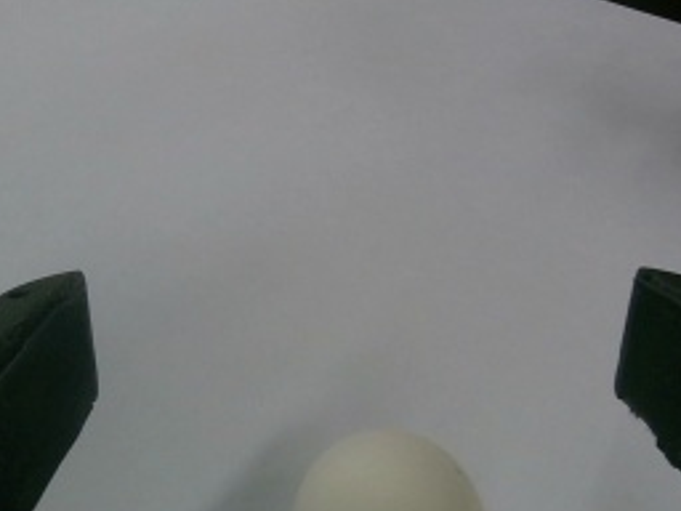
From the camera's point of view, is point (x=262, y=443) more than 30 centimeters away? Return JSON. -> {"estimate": false}
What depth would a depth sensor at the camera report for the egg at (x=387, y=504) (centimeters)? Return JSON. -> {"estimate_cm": 11.2}
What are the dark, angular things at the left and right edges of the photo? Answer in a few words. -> The gripper's fingers
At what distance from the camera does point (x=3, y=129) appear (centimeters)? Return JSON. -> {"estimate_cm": 23.7}
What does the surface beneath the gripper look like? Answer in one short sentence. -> It is a plain, pale grey-white surface.
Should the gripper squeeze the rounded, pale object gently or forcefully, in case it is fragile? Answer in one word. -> Gently
